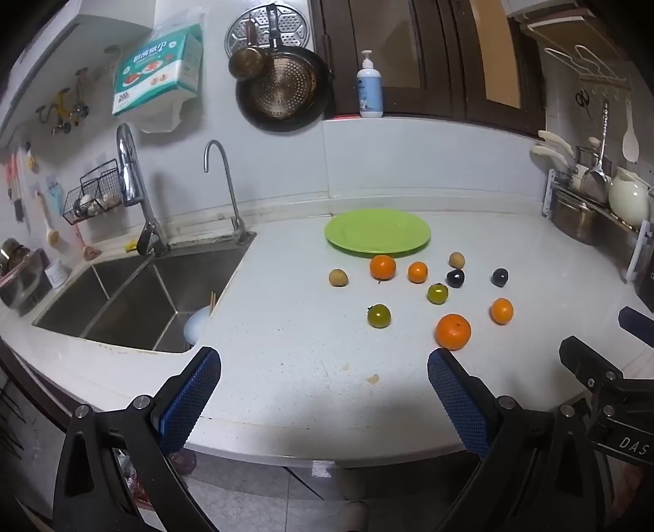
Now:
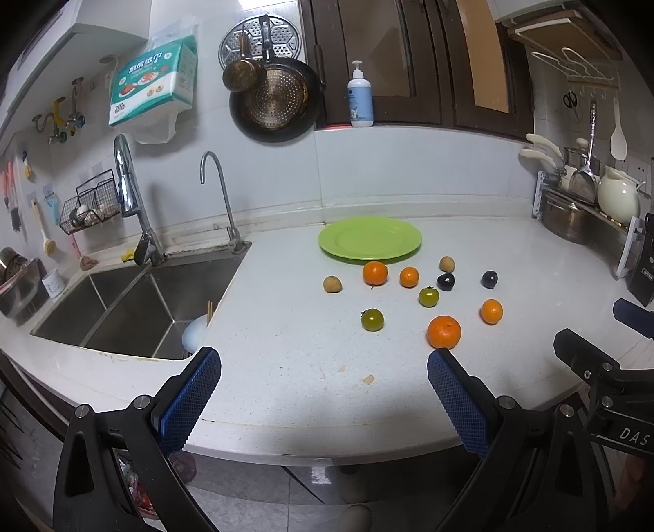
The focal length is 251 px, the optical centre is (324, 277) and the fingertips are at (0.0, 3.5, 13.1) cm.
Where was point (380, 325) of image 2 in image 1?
[387, 322]
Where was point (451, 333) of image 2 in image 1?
[461, 333]
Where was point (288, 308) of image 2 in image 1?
[292, 302]
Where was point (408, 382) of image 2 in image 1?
[414, 383]
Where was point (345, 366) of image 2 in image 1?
[349, 364]
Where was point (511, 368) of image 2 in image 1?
[519, 371]
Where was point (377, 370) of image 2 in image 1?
[383, 370]
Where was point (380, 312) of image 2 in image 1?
[387, 308]
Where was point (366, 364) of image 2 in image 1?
[370, 362]
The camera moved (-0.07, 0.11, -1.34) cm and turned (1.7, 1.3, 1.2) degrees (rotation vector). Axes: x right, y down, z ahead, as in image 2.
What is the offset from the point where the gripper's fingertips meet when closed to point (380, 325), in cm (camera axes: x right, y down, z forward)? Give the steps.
Match in image 1: (387, 322)
Lens distortion: small
With the camera's turn undone = (387, 322) rotated by (-1.7, -1.3, -1.2) degrees = (382, 328)
Shift in y = 328 - 325 = 3 px, too small to triangulate
Estimated depth ≈ 30.3 cm
Right of the camera ≈ 7.0 cm
Down from the camera ≈ 6.0 cm
Offset = (right, down, depth) - fingertips = (7.0, 6.0, 30.3) - (0.0, 3.5, 13.1) = (7.0, 2.5, 17.2) cm
If I closed now, would that point be between the fingertips? no
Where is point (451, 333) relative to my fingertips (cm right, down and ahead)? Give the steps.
Match in image 1: (461, 333)
Lens distortion: too large to triangulate
Estimated depth ≈ 24.9 cm
Right of the camera ≈ 14.2 cm
Down from the camera ≈ 6.2 cm
Offset = (right, down, depth) - fingertips = (14.2, 6.2, 24.9) - (0.0, 3.5, 13.1) = (14.2, 2.7, 11.8) cm
If I closed now, would that point be between the fingertips? no
